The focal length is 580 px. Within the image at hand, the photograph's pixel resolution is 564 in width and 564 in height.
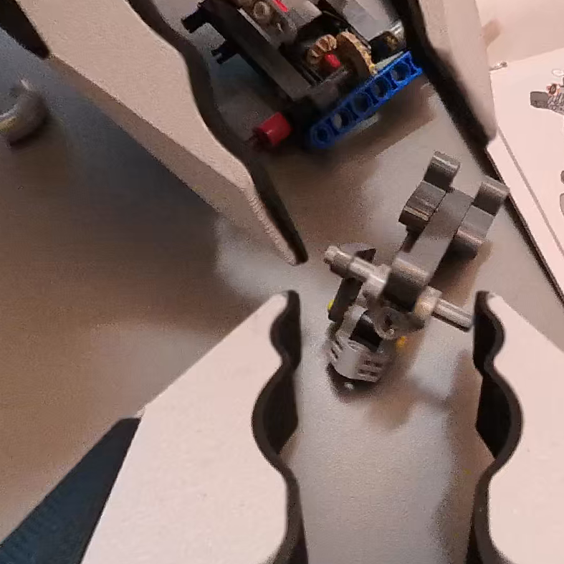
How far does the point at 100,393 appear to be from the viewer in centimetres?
16.5

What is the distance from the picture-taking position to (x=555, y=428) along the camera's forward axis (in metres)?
0.08

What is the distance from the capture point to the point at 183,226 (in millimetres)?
188

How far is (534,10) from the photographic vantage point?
0.21 m
